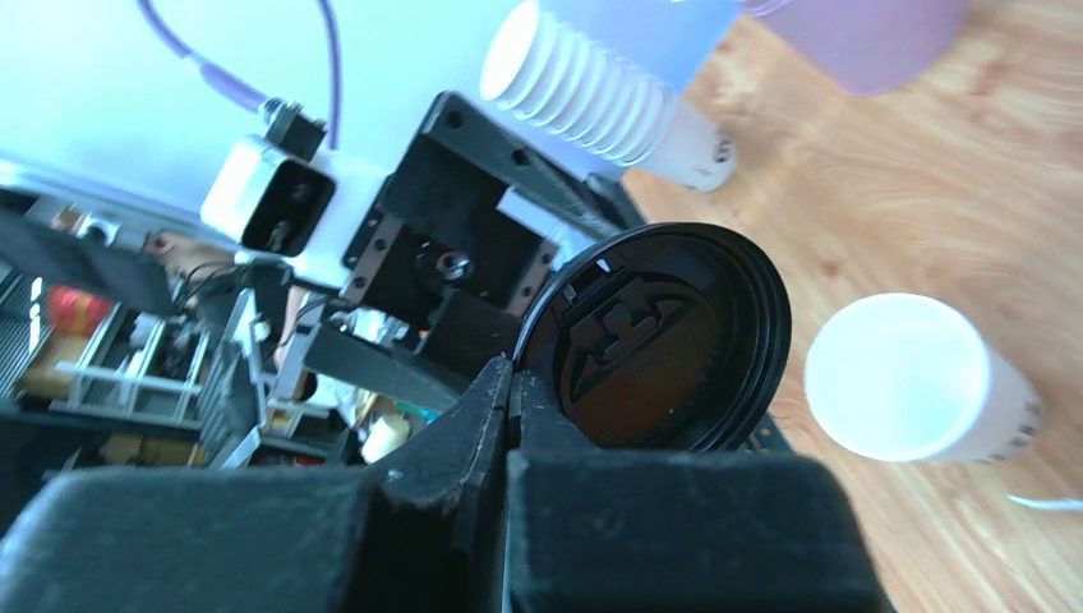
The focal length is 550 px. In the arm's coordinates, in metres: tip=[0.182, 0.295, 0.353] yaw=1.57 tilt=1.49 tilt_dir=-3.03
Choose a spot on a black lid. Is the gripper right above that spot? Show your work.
Black lid: at (655, 335)
Going straight down, the gripper lands at: (608, 396)
Gap right in the image ≈ 0.017 m
Gap up in the image ≈ 0.015 m
Image right, in the arm's axes = (cos(yaw), sin(yaw)) = (cos(1.57), sin(1.57)) = (0.001, 1.000)
Image up, in the arm's axes = (-sin(yaw), cos(yaw)) = (-1.000, 0.001)
Move = gap right · image right + gap up · image up = 0.017 · (0.001, 1.000) + 0.015 · (-1.000, 0.001) = (-0.015, 0.017) m
Target = tip + move = (0.182, 0.295) + (-0.015, 0.017) = (0.167, 0.312) m
Length of the move = √((-0.015)² + 0.017²) = 0.023 m
Lined up (within 0.02 m)? 0.023 ≥ 0.02, so no
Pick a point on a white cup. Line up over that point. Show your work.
White cup: at (918, 396)
Going straight down, the gripper lands at: (608, 396)
Gap right in the image ≈ -0.003 m
Gap up in the image ≈ 0.058 m
Image right, in the arm's axes = (cos(yaw), sin(yaw)) = (cos(1.57), sin(1.57)) = (0.001, 1.000)
Image up, in the arm's axes = (-sin(yaw), cos(yaw)) = (-1.000, 0.001)
Move = gap right · image right + gap up · image up = -0.003 · (0.001, 1.000) + 0.058 · (-1.000, 0.001) = (-0.058, -0.003) m
Target = tip + move = (0.182, 0.295) + (-0.058, -0.003) = (0.124, 0.292) m
Length of the move = √((-0.058)² + (-0.003)²) = 0.058 m
Lined up before moving (within 0.02 m)? 0.058 ≥ 0.02, so no
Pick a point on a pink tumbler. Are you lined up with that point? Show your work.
Pink tumbler: at (874, 41)
Going straight down, the gripper lands at: (608, 396)
Gap right in the image ≈ 0.060 m
Gap up in the image ≈ 0.323 m
Image right, in the arm's axes = (cos(yaw), sin(yaw)) = (cos(1.57), sin(1.57)) = (0.001, 1.000)
Image up, in the arm's axes = (-sin(yaw), cos(yaw)) = (-1.000, 0.001)
Move = gap right · image right + gap up · image up = 0.060 · (0.001, 1.000) + 0.323 · (-1.000, 0.001) = (-0.323, 0.060) m
Target = tip + move = (0.182, 0.295) + (-0.323, 0.060) = (-0.141, 0.355) m
Length of the move = √((-0.323)² + 0.060²) = 0.329 m
Lined up (within 0.02 m)? 0.329 ≥ 0.02, so no
